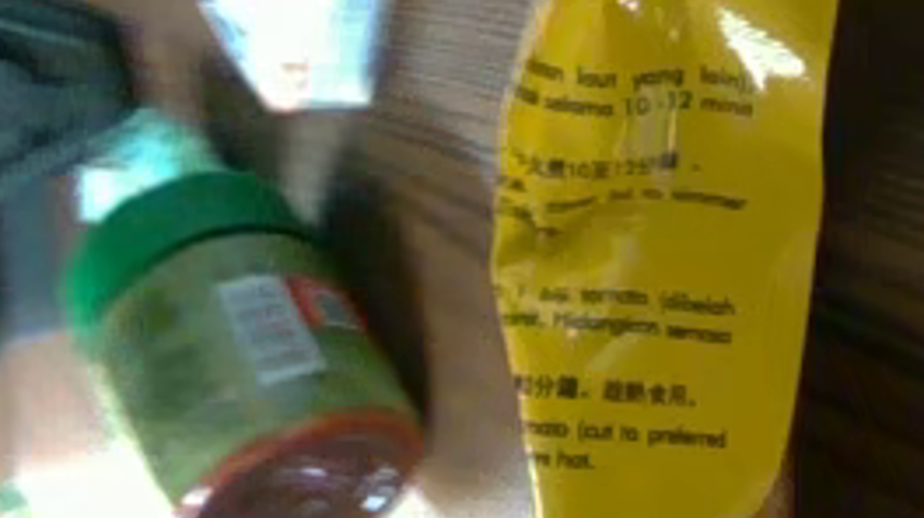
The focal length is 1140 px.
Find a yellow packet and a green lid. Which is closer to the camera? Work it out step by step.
Yellow packet: pixel (666, 110), depth ≈ 8.7 cm
Green lid: pixel (222, 204), depth ≈ 27.6 cm
Comparison: 8.7 < 27.6
Answer: yellow packet
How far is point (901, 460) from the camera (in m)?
0.161
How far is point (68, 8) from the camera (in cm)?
16.4
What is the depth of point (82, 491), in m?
0.692
